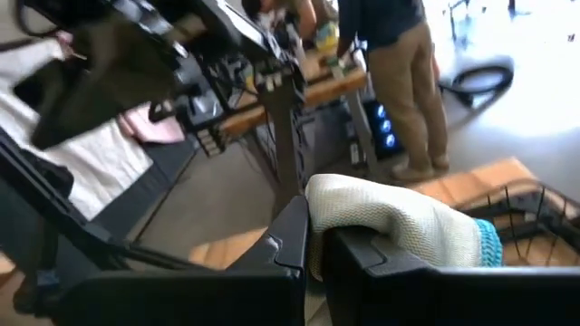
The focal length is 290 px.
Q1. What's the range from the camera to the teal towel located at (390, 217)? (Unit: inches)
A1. 3.2 inches

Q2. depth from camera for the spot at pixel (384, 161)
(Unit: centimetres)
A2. 202.3 centimetres

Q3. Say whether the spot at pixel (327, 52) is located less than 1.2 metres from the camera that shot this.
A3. no

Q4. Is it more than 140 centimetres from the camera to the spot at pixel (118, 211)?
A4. yes

